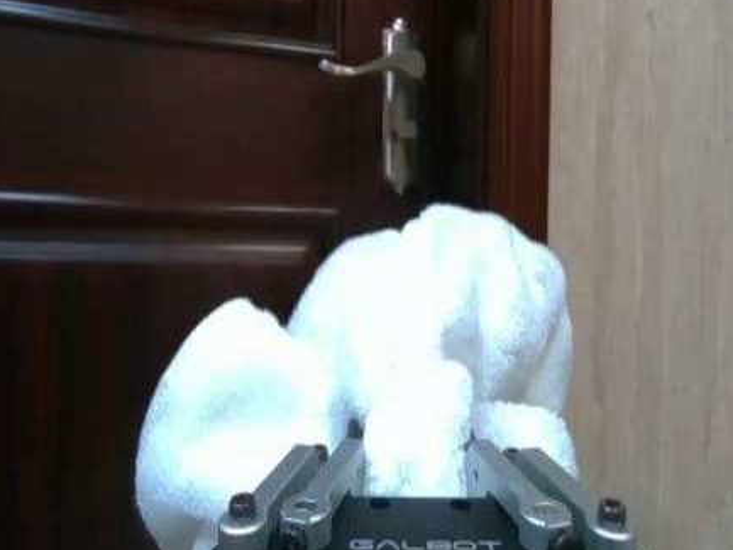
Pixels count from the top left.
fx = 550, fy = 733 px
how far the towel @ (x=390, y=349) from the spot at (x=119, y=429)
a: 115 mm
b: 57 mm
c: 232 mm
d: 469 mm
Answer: d
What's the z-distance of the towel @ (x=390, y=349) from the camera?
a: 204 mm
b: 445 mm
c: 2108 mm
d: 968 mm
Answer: a
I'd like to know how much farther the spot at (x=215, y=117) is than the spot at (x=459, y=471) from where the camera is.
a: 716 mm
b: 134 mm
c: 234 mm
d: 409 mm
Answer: d
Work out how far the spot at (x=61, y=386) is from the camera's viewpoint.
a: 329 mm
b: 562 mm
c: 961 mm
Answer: b
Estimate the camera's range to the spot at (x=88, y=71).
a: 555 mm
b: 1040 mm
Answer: a
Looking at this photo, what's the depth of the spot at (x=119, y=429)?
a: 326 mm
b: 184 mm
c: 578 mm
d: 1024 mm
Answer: c
